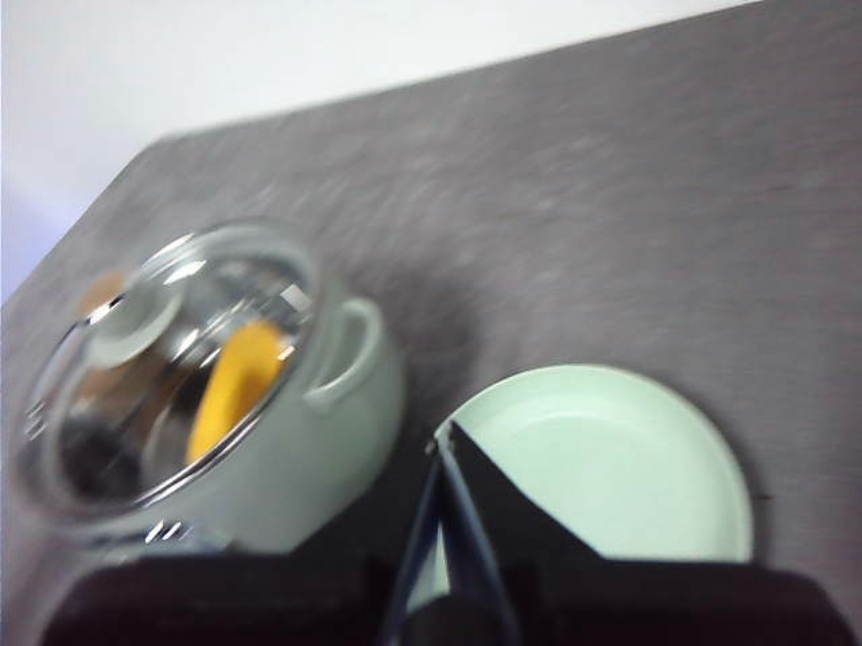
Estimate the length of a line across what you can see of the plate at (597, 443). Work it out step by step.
Physical size ≈ 17.3 cm
Opposite edges: (513, 377), (749, 558)
Size in the image = √((749 − 513)² + (558 − 377)²) = 297 px
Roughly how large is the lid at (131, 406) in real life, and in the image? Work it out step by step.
Physical size ≈ 23.2 cm
Opposite edges: (53, 510), (271, 224)
Size in the image = √((271 − 53)² + (510 − 224)²) = 360 px
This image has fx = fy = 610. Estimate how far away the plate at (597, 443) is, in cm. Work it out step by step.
Depth = focal length × physical size / size in the image = 610 × 17.3 / 297 = 35.5 cm
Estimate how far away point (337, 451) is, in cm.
37.6
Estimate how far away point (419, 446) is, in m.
0.11
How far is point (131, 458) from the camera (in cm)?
44.3
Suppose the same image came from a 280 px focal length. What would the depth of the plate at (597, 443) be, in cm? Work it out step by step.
Depth = focal length × physical size / size in the image = 280 × 17.3 / 297 = 16.3 cm
